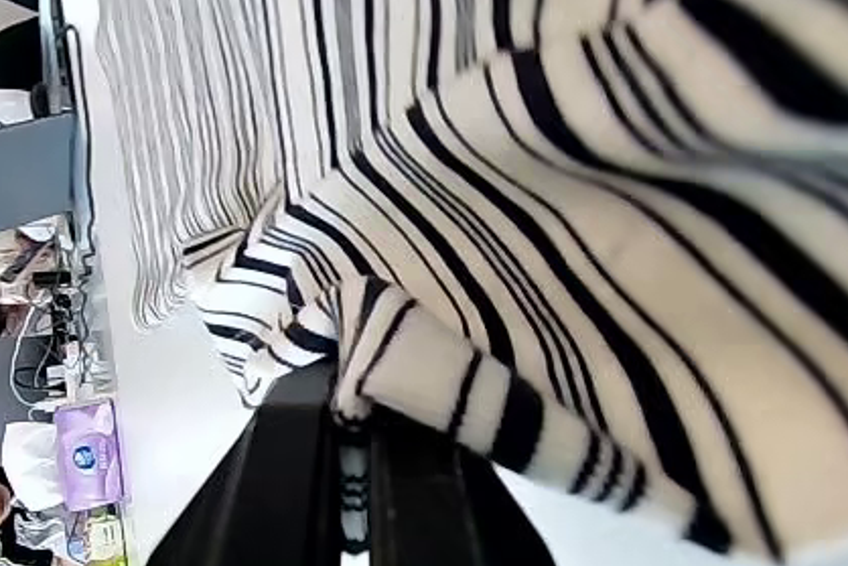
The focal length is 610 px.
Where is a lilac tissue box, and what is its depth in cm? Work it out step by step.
Position in the image: (90, 463)
Opposite edges: (81, 406), (95, 506)
Size in pixels = √((95 - 81)² + (506 - 406)²) = 101 px
Real size ≈ 12.1 cm
Distance from the camera = focal length × real size / size in pixels = 610 × 12.1 / 101 = 73.1 cm
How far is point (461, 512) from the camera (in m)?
0.062
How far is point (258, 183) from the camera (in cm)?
19.3
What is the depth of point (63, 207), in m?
0.946
